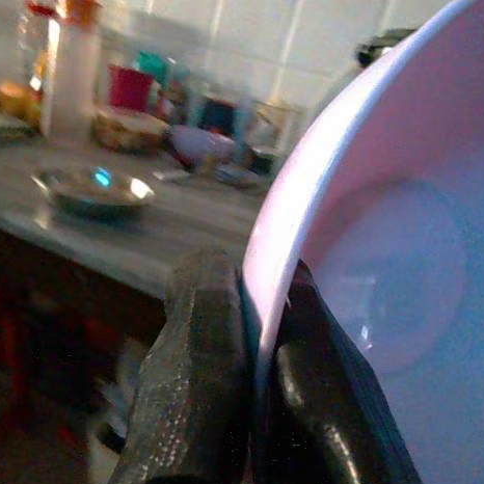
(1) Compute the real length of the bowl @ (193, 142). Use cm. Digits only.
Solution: 12.7
